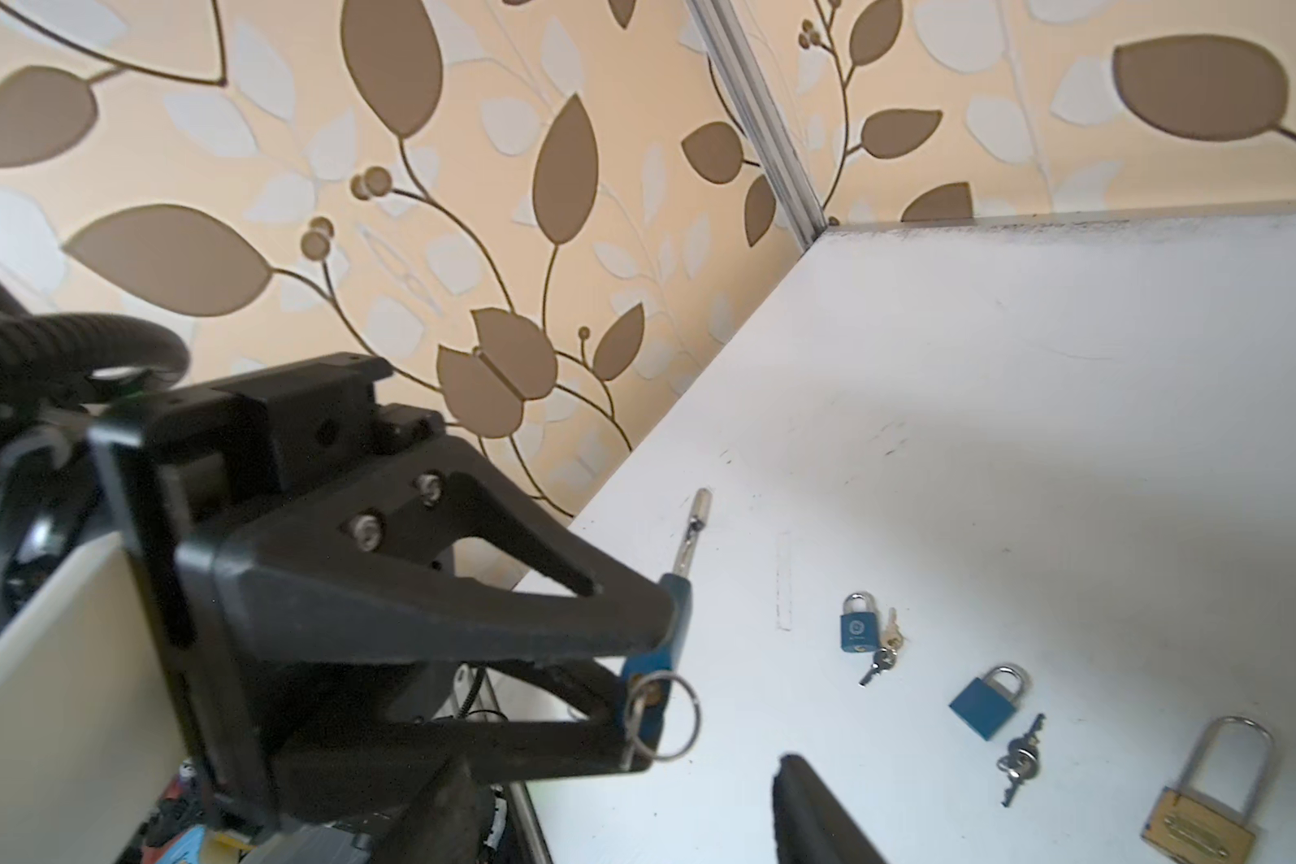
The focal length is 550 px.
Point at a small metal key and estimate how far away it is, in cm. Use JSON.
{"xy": [1020, 763], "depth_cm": 30.0}
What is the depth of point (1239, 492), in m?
0.31
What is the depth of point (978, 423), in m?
0.44
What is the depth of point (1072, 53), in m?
0.45
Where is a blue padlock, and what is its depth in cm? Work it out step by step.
Position in the image: (987, 702)
Edges: (967, 723), (1019, 667)
Apparent size = √((1019 - 967)² + (723 - 667)²) = 76 px
Actual size ≈ 4.6 cm
Distance = focal length · actual size / apparent size = 550 · 4.6 / 76 = 33.3 cm
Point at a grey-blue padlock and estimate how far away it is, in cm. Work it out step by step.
Position in the image: (857, 624)
Edges: (860, 592), (860, 652)
Apparent size = 652 - 592 = 60 px
Actual size ≈ 4.6 cm
Distance = focal length · actual size / apparent size = 550 · 4.6 / 60 = 42.2 cm
